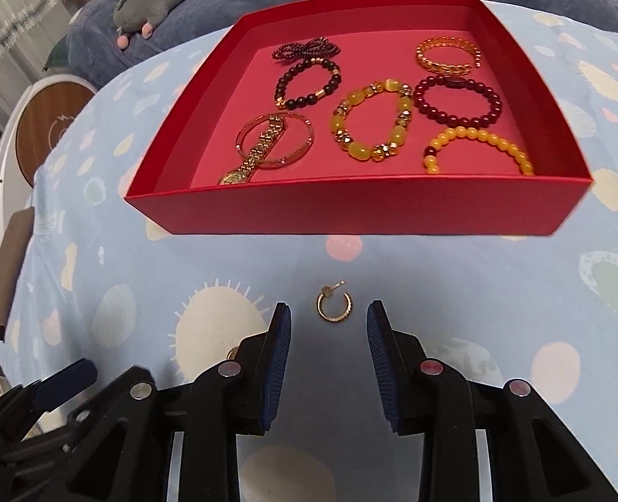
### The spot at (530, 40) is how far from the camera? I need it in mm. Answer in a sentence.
In camera coordinates, the spot at (530, 40) has a depth of 188 millimetres.

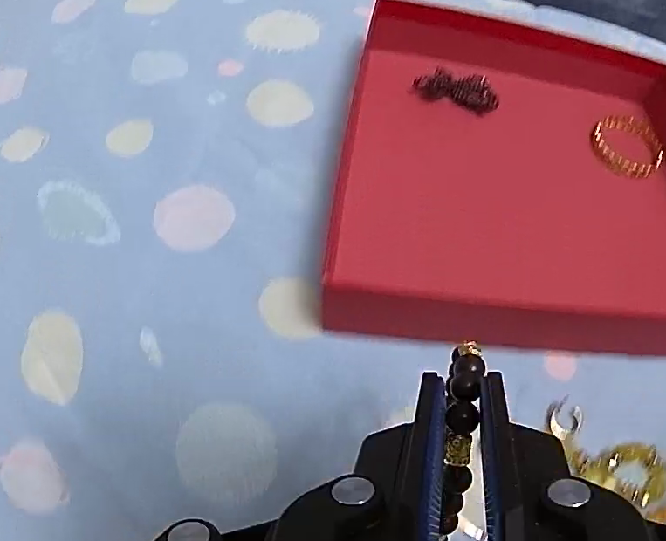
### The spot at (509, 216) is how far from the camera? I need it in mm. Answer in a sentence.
In camera coordinates, the spot at (509, 216) has a depth of 306 millimetres.

